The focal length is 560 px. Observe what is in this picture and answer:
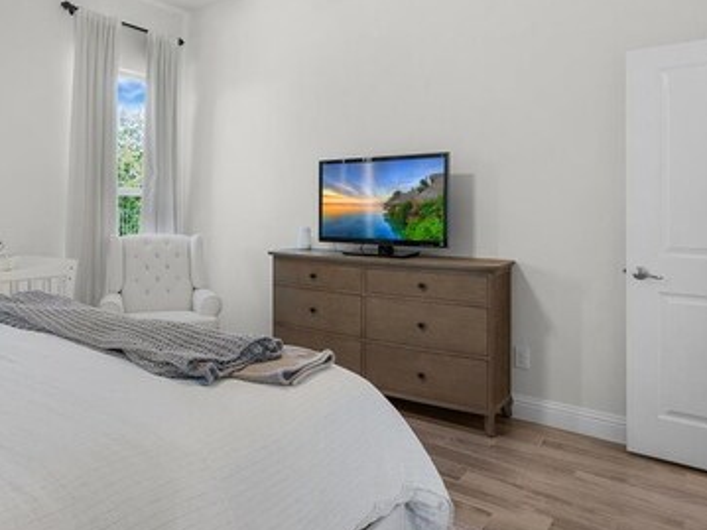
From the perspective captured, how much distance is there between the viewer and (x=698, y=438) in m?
2.91

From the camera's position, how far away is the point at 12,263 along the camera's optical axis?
328cm

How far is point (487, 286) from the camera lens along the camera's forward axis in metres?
3.09

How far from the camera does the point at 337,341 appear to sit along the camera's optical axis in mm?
3573

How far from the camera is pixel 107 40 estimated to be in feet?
12.7

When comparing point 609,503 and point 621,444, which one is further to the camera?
point 621,444

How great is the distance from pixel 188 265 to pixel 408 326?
1736 millimetres

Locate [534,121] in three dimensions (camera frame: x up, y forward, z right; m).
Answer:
(0.84, 3.31, 1.01)

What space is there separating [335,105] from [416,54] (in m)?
0.67

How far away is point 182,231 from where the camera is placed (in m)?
4.74

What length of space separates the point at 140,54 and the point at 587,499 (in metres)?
4.11

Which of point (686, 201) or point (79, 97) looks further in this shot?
point (79, 97)

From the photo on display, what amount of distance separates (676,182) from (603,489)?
1.44 metres

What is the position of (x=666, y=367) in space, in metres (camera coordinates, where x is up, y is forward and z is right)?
(-0.46, 2.97, 1.46)

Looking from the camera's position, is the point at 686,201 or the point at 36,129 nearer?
the point at 686,201

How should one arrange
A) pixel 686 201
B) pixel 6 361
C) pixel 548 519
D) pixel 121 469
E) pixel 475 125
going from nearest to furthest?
pixel 121 469
pixel 6 361
pixel 548 519
pixel 686 201
pixel 475 125

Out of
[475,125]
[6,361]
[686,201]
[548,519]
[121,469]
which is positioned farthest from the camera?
[475,125]

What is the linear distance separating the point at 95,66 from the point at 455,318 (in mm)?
3033

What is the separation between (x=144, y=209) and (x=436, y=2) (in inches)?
104

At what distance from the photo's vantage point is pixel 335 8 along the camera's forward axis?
3.88 m

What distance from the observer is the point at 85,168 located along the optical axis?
378 cm

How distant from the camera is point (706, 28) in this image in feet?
9.43

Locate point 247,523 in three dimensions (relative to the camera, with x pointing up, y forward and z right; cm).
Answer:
(-51, 116, -22)
